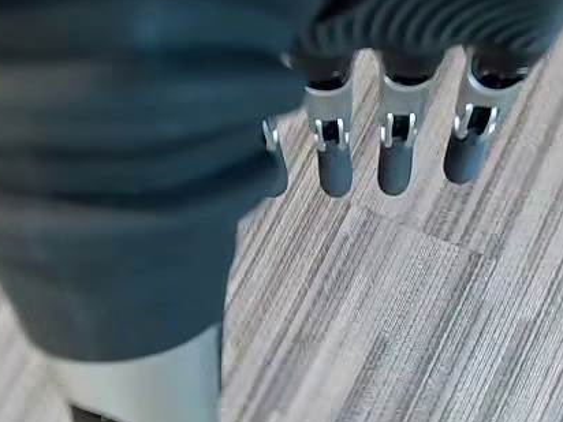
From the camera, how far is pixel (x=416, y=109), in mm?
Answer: 148
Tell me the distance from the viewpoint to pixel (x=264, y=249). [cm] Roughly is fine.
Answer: 72
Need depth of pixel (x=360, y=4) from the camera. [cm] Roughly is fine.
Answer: 7
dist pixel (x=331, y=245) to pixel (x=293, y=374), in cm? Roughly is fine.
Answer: 21
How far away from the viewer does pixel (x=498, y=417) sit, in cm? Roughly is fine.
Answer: 53
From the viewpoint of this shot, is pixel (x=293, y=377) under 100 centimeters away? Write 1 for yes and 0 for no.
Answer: 1
